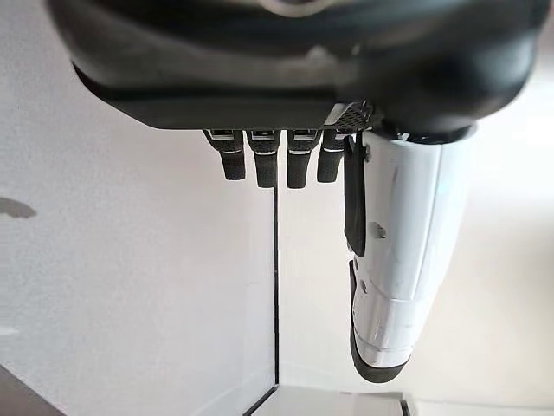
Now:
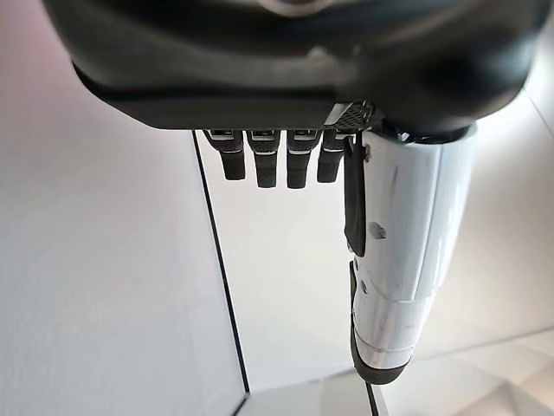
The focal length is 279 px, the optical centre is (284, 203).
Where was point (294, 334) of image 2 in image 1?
[333, 340]
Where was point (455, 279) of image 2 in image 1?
[517, 324]
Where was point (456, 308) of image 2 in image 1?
[512, 355]
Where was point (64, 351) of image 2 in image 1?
[152, 293]
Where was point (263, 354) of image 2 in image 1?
[298, 352]
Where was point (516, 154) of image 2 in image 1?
out of view
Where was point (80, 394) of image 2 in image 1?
[157, 334]
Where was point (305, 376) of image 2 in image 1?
[336, 384]
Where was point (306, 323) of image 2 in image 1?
[347, 332]
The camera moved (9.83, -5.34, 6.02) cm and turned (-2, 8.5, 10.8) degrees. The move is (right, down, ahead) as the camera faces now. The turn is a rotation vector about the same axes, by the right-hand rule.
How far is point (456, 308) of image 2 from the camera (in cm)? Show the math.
In image 1: (512, 355)
Lens distortion: small
Corrected for the turn = (512, 355) rotated by (2, -8.5, -10.8) degrees = (467, 292)
Shift in y = 292 − 308 = -16 px
Pixels from centre = 292 − 203 = 89 px
Depth = (focal length × move down − pixels from centre × move ahead) / shift = (279 × (-5.34) − 89 × 6.02) / (-16) = (-1489.86 − 535.78) / (-16) = -2025.64 / (-16) = 126.6 cm
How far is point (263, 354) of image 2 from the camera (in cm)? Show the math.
In image 1: (298, 352)
Lens distortion: small
Corrected for the turn = (298, 352) rotated by (2, -8.5, -10.8) degrees = (283, 338)
Shift in x = 283 − 263 = 20 px
Pixels from centre = 283 − 284 = -1 px
Depth = (focal length × move right − pixels from centre × move ahead) / shift = (279 × 9.83 − (-1) × 6.02) / 20 = (2742.57 − (-6.02)) / 20 = 2748.59 / 20 = 137.4 cm
